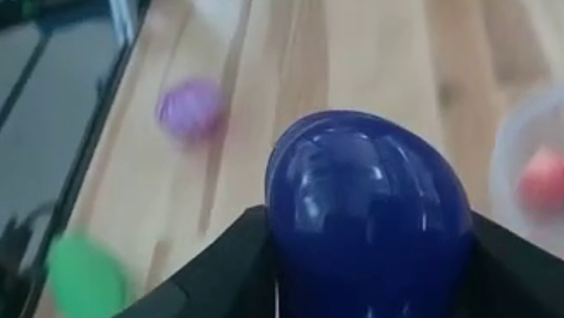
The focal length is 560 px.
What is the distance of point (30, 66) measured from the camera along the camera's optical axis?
98.38 inches

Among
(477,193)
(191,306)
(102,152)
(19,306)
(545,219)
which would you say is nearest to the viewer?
(191,306)

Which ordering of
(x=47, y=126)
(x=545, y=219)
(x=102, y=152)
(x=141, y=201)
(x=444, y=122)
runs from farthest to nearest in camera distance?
(x=47, y=126)
(x=102, y=152)
(x=141, y=201)
(x=444, y=122)
(x=545, y=219)

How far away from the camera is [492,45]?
0.421 m

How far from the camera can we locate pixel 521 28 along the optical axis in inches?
16.53

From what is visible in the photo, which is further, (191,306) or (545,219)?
(545,219)

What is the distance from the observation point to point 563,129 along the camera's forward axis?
355 millimetres

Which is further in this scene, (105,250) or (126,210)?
(126,210)

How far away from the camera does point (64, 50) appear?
2.486 m

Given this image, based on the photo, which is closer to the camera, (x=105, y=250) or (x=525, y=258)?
(x=525, y=258)

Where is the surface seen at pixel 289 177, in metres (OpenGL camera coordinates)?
(0.001, -0.003, -0.090)

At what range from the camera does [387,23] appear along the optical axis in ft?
1.589

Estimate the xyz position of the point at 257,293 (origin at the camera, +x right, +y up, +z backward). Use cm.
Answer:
(-0.3, -1.9, -8.1)

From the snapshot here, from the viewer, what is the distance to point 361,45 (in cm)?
47.9

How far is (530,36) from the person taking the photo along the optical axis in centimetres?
41.1

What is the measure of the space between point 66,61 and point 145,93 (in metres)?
2.057

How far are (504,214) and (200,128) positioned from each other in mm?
247

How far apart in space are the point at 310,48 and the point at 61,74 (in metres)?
2.112

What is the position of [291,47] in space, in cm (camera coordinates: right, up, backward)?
(0.9, 10.4, -51.6)

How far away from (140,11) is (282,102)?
0.287m

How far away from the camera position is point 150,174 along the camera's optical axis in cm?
48.4

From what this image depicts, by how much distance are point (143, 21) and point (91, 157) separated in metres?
0.201
